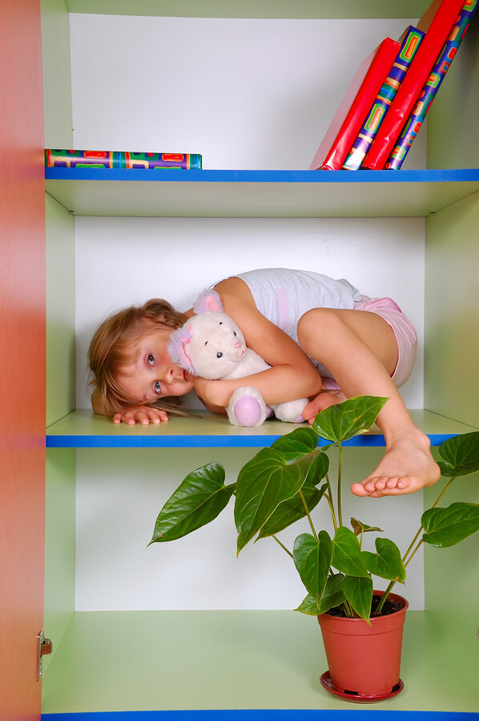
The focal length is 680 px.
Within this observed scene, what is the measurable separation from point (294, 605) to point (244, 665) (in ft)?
0.94

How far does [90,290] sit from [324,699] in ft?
3.00

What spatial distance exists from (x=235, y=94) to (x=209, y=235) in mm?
305

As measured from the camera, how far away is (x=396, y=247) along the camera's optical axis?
1495mm

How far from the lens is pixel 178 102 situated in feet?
4.81

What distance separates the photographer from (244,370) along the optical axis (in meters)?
1.28

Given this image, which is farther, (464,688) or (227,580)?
(227,580)

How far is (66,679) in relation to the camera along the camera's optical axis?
1.18 m

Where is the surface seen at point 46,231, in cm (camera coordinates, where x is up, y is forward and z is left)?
(22, 115, 32)

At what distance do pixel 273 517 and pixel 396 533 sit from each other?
23.8 inches

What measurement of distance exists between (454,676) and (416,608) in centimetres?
32

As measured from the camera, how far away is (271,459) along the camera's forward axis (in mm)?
898

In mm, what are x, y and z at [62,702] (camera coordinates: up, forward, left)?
(-553, 1108, 287)

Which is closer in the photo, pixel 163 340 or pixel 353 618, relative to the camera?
pixel 353 618

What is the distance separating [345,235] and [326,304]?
203mm

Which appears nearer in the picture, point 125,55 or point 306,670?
point 306,670

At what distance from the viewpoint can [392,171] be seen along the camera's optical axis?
3.60 feet

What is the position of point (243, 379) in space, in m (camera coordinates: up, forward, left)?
(-0.03, 1.26, -0.01)

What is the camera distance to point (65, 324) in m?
1.37

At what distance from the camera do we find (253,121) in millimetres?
1471

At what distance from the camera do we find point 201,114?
1467mm
